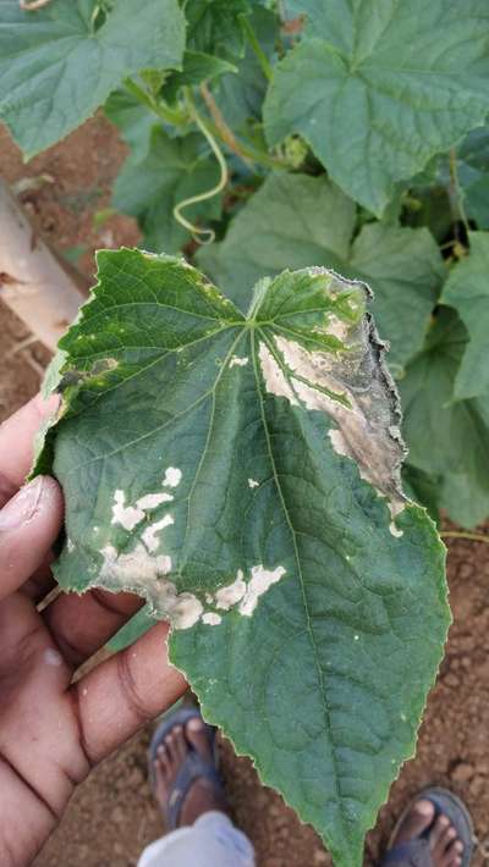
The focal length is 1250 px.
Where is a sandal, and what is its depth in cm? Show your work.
Position in the image: (187, 766)
Edges: (177, 827), (183, 708)
Span in the image = √((183 - 177)² + (827 - 708)²) = 119 px
Physical span ≈ 15.0 cm
Distance from the camera = focal length · physical span / span in the image = 1250 · 15.0 / 119 = 157.6 cm
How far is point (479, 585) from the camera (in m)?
1.52
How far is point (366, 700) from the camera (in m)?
0.93
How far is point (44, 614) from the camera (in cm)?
114.1
